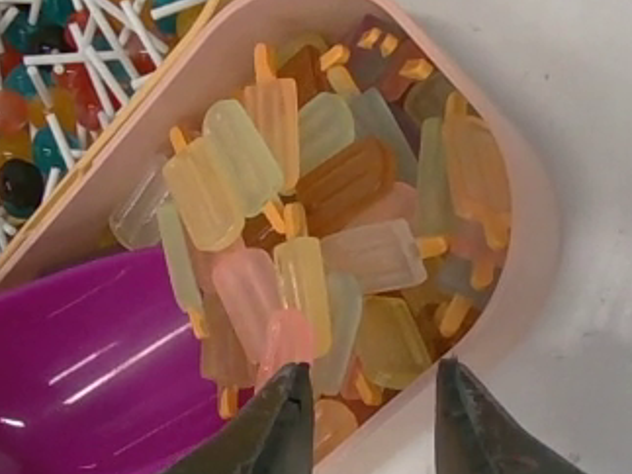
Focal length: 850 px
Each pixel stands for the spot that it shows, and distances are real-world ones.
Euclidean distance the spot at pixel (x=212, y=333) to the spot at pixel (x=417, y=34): 3.4 inches
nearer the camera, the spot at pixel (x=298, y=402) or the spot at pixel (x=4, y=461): the spot at pixel (x=298, y=402)
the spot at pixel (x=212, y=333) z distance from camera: 8.1 inches
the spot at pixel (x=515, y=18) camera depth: 8.4 inches
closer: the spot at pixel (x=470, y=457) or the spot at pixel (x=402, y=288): the spot at pixel (x=470, y=457)
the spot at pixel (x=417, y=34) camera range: 7.0 inches
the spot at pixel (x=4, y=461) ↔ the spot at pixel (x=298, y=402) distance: 4.5 inches
